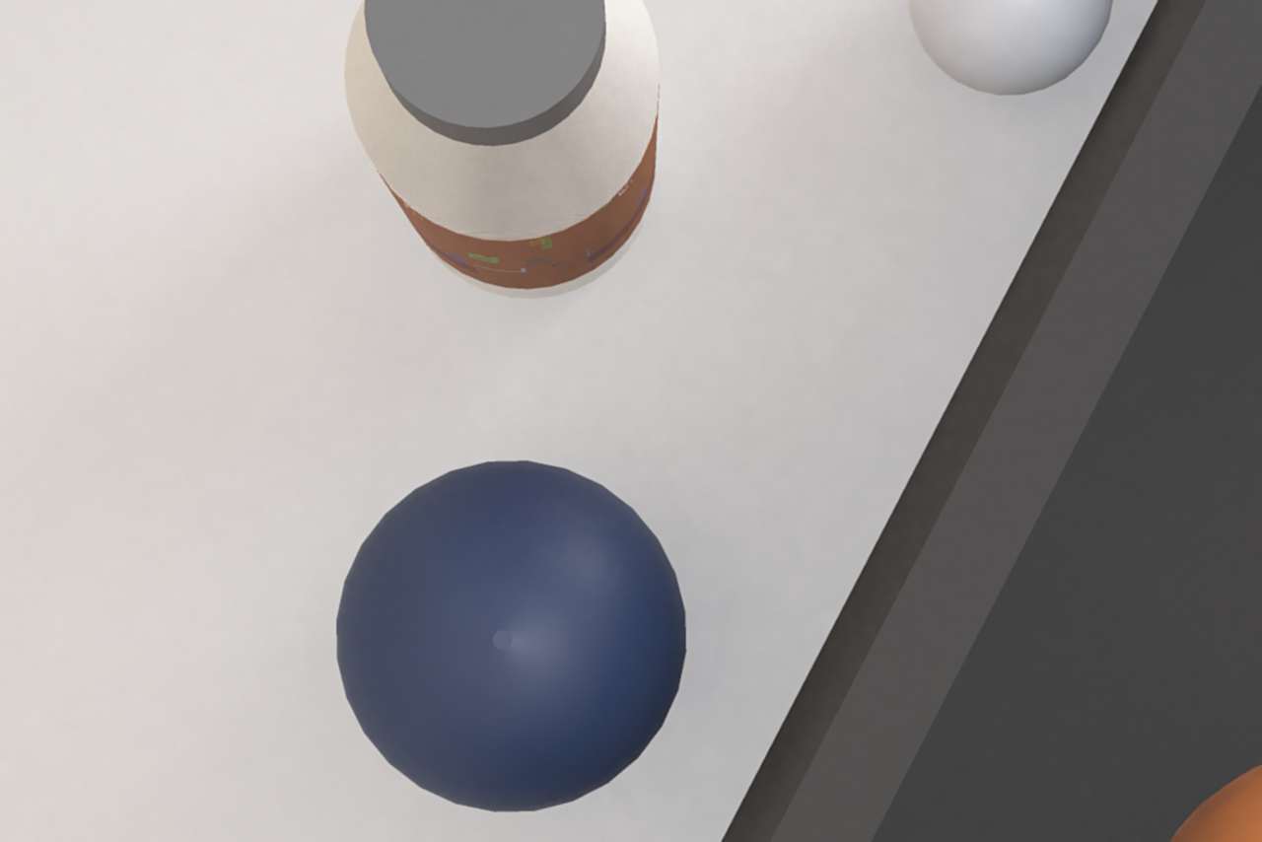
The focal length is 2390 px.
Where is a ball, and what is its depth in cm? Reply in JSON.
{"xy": [511, 636], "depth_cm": 36.0}
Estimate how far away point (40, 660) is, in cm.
41.7
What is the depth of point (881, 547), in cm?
40.3
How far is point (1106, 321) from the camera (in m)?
0.34
